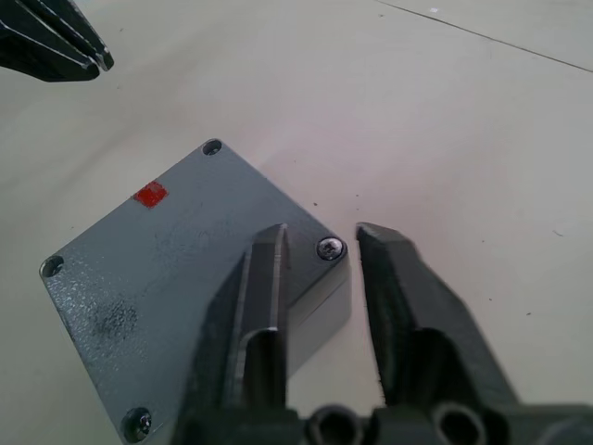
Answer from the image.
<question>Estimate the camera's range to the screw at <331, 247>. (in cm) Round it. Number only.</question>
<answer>10</answer>
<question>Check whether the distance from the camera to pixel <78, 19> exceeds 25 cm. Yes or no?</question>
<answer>no</answer>
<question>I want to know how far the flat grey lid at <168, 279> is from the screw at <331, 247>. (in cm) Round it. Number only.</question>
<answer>5</answer>
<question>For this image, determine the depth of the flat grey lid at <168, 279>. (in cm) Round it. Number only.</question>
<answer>11</answer>
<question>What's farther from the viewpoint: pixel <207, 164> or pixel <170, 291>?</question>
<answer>pixel <207, 164></answer>
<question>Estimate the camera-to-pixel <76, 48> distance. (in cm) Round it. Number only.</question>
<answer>10</answer>
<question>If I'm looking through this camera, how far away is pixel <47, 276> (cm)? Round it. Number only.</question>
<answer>12</answer>
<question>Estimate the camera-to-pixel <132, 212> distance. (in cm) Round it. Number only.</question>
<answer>13</answer>
